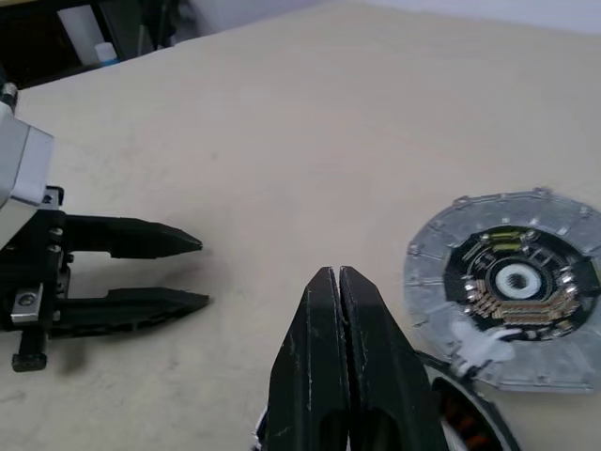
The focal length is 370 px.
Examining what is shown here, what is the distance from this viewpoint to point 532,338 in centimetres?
13.0

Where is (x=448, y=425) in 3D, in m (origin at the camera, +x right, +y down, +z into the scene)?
(0.052, 0.068, 0.124)

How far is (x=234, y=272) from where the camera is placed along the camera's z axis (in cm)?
22.2

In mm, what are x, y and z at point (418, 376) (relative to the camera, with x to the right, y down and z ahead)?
(21, 26, 63)

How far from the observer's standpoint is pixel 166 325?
0.20m

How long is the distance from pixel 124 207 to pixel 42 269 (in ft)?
0.43

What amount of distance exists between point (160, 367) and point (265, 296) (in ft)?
0.21

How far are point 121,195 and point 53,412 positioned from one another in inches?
7.05

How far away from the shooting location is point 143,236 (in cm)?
21.0

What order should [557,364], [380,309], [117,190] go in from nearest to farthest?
[380,309], [557,364], [117,190]

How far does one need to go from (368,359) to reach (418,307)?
89 millimetres

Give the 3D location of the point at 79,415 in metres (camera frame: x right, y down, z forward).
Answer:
(-0.101, 0.089, 0.171)

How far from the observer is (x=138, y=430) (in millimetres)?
163

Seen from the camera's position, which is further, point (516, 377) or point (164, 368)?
point (164, 368)

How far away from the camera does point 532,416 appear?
138mm

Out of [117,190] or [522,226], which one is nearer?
[522,226]

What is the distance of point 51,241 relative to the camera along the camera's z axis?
0.596 feet

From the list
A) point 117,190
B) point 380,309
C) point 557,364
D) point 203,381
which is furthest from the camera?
point 117,190

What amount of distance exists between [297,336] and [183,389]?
129mm

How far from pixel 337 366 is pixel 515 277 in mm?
117

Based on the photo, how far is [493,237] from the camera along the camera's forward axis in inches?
6.21

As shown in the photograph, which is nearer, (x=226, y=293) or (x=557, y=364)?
(x=557, y=364)

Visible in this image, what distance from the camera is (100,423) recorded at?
16.8 centimetres
